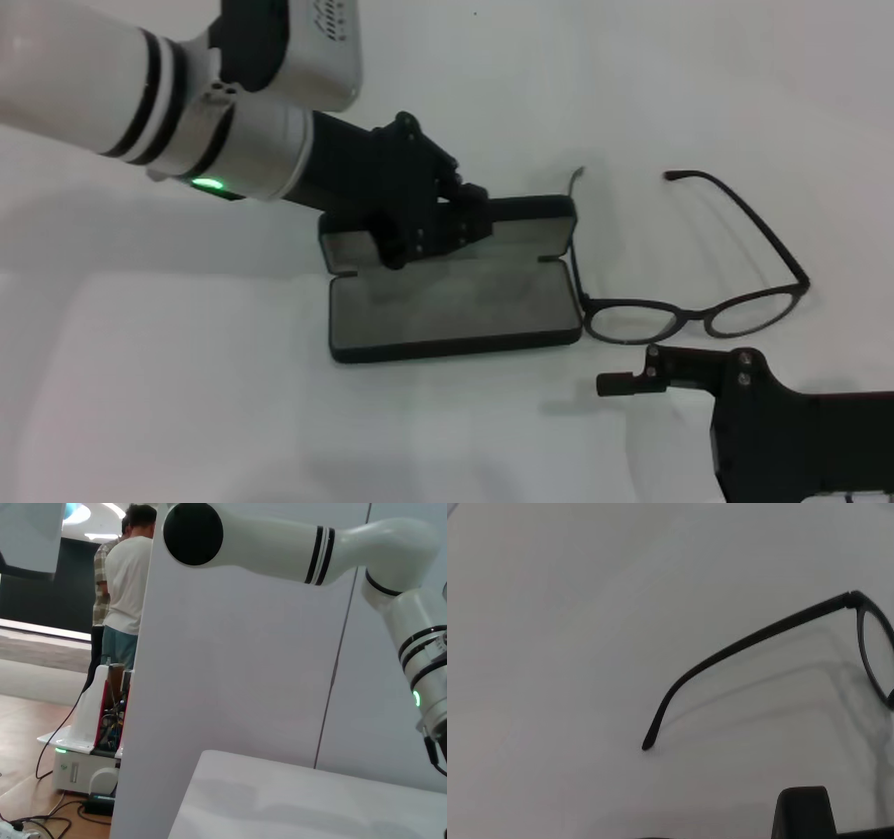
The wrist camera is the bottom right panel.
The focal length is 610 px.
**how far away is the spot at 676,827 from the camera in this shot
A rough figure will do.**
Roughly 0.31m

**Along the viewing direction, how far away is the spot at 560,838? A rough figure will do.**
Roughly 0.32m

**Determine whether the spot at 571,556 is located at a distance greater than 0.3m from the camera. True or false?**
True

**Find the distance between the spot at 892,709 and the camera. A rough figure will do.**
Roughly 0.33m

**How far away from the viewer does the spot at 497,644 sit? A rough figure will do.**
Roughly 0.44m

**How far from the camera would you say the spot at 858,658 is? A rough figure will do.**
Roughly 0.36m

